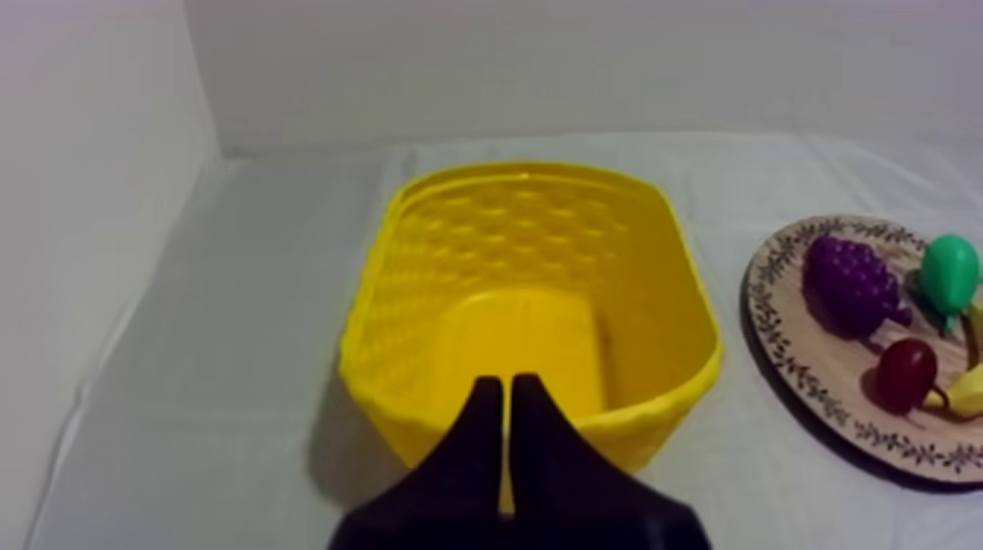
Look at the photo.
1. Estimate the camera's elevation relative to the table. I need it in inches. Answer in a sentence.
It's 12.5 in up.
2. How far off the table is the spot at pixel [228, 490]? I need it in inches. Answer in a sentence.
Its height is 0.0 in.
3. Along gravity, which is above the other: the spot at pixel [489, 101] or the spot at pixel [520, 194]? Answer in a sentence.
It's the spot at pixel [520, 194].
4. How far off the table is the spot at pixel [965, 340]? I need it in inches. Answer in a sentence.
Its height is 0.0 in.
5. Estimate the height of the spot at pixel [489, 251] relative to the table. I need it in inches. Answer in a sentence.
Its height is 1.5 in.
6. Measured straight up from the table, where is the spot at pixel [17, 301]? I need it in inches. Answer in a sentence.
It's 4.5 in up.
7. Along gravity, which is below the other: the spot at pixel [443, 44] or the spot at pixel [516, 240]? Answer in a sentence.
The spot at pixel [516, 240] is lower.
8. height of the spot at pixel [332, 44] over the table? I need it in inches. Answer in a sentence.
It's 5.4 in up.
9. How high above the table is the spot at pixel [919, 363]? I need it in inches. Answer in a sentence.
It's 1.8 in up.
